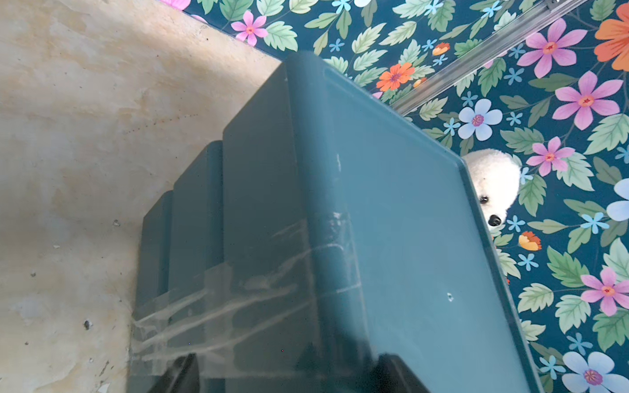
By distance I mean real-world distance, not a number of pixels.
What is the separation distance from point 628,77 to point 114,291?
0.821m

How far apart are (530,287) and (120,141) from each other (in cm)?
76.2

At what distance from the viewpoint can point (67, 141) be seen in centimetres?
24.9

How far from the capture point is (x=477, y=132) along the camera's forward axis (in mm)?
717

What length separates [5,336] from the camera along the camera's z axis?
181 millimetres

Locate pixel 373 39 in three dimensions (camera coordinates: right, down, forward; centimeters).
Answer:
(11.0, -28.2, 58.3)

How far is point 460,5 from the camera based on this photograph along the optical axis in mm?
572

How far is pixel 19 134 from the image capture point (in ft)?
0.738

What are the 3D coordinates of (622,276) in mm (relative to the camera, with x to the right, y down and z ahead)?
(531, 131, 553)

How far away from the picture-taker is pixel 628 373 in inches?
21.35

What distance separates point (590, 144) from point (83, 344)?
2.628 feet

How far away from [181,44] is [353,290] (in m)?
0.409

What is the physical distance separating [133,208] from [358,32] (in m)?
0.482

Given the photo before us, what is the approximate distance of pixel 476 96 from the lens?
721 millimetres

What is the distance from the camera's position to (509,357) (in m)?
0.183

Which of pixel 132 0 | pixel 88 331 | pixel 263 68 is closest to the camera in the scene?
pixel 88 331

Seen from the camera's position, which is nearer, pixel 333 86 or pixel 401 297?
pixel 401 297

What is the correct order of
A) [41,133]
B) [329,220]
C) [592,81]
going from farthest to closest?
[592,81], [41,133], [329,220]

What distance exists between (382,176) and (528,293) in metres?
0.662

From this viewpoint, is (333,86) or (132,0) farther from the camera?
(132,0)

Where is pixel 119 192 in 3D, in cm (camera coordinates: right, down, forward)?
(-18.3, -0.4, 26.4)

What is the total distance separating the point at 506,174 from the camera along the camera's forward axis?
19.43 inches
